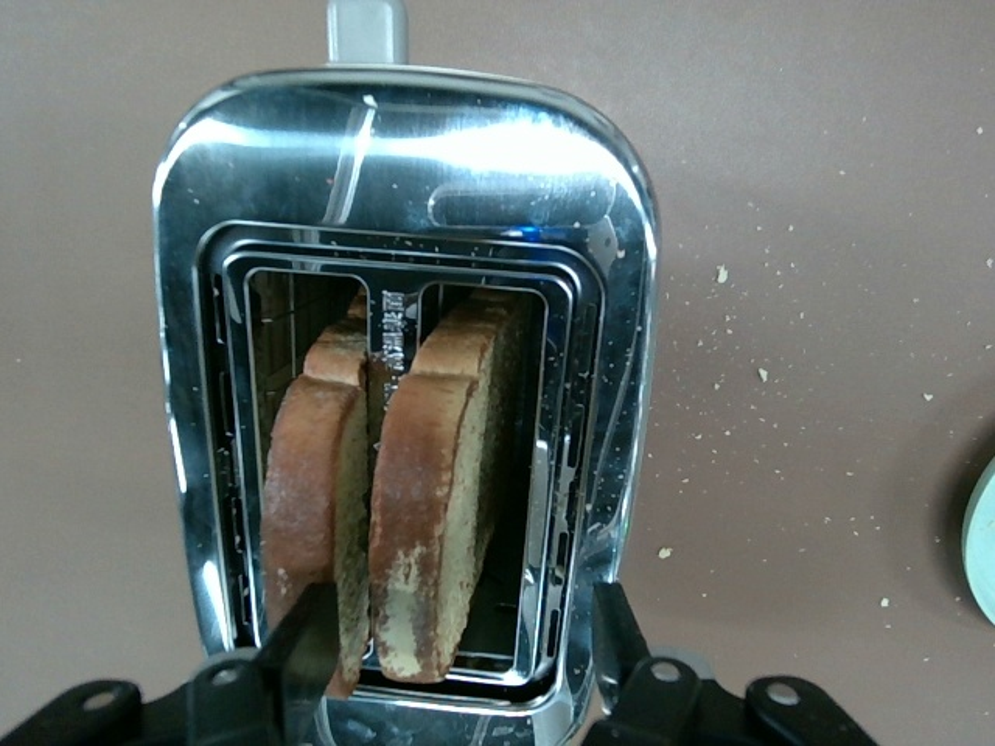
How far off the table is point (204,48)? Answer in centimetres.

0.0

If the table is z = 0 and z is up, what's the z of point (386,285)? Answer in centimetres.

18.1

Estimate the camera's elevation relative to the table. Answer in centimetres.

35.0

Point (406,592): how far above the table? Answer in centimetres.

22.6

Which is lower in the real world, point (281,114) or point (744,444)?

point (744,444)

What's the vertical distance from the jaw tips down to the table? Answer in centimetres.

21.5

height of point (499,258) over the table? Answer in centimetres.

18.2

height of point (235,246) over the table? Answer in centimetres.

18.1

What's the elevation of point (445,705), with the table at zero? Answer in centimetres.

18.2

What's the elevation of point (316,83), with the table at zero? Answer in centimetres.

18.0

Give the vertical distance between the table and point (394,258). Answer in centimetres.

18.2

